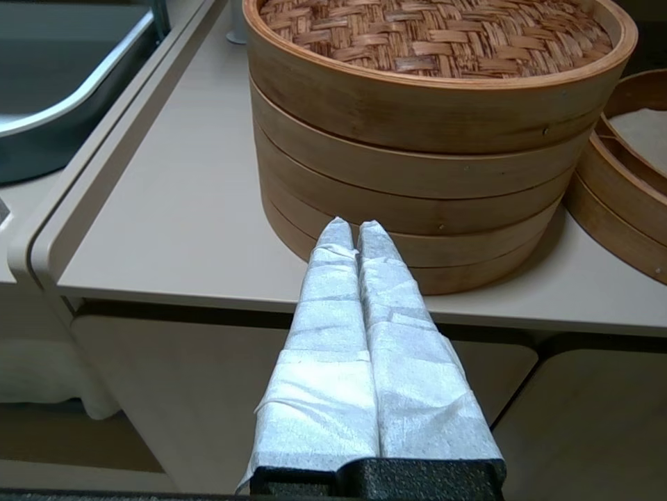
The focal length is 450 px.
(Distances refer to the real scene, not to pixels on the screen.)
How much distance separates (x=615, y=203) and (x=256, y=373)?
0.327 m

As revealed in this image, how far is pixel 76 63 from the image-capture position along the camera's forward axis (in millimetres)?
562

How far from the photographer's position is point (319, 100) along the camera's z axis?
25.6 cm

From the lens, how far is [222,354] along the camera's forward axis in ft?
1.266

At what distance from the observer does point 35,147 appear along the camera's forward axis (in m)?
0.398

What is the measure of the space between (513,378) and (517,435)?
0.119 meters

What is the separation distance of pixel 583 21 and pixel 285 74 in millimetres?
217

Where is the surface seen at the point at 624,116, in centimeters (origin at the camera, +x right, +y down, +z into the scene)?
(29.3, -13.5, 46.6)

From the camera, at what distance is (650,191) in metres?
0.333

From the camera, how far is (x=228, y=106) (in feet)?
1.593

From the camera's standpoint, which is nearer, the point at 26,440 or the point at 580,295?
the point at 580,295

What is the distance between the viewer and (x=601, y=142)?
0.367 metres

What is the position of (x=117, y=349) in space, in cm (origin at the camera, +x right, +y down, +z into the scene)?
(-19.2, 8.8, 39.2)

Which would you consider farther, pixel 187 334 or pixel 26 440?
pixel 26 440

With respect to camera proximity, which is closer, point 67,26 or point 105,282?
point 105,282

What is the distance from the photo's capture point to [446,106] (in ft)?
0.777

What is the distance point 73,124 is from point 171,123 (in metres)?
0.091

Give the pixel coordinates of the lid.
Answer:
(435,35)
